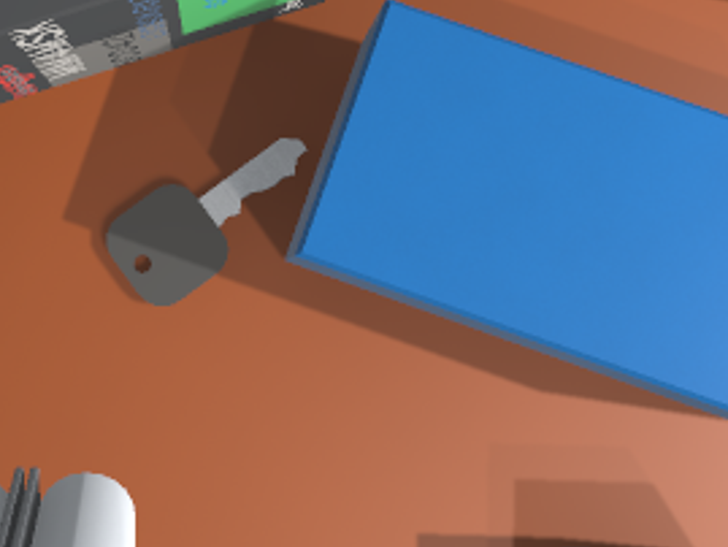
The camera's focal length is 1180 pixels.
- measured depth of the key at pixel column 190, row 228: 25 cm
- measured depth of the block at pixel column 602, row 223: 23 cm
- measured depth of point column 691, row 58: 27 cm
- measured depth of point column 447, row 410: 26 cm
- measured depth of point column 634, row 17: 27 cm
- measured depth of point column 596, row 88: 23 cm
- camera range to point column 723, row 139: 23 cm
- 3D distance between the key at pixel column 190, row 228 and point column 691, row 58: 12 cm
